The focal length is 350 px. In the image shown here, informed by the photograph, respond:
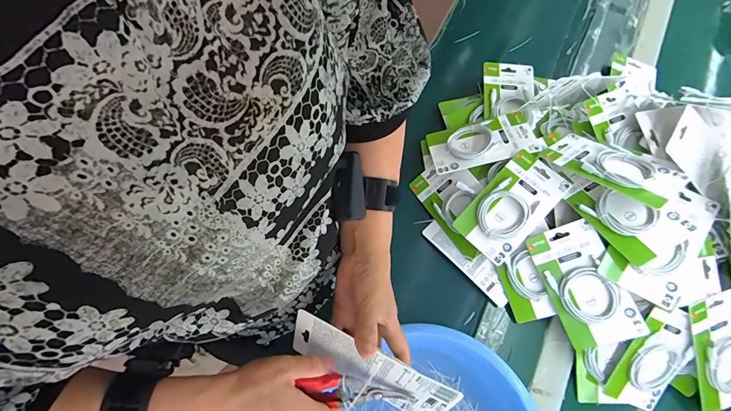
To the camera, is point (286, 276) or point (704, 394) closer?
point (286, 276)

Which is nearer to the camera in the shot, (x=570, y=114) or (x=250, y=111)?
(x=250, y=111)

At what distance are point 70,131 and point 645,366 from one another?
71.8 cm

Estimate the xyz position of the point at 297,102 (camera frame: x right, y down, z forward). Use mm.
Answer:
(-38, -58, 197)

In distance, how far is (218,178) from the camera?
7.58 inches

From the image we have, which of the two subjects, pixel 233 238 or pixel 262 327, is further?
pixel 262 327

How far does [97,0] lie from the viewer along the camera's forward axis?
0.126 meters

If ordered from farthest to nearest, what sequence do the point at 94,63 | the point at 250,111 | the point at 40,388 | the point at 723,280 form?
1. the point at 723,280
2. the point at 40,388
3. the point at 250,111
4. the point at 94,63

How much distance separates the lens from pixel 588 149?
59.3 centimetres

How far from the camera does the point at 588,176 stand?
21.15 inches

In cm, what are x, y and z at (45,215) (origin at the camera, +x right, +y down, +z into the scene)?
(-13.5, 0.4, 14.7)

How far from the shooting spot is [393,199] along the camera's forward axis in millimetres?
385

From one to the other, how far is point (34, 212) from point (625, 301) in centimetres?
65.5

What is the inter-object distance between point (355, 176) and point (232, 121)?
0.179m

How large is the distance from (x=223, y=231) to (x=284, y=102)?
82mm

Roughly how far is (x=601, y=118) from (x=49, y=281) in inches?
29.76

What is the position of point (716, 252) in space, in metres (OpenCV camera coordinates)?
(0.537, 0.071, 0.531)

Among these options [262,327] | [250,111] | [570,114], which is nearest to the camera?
[250,111]

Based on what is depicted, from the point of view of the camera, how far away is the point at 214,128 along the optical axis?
7.20 inches

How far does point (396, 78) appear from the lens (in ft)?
1.145

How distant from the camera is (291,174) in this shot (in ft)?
0.711

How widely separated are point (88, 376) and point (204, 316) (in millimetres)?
122

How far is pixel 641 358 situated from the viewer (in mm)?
514
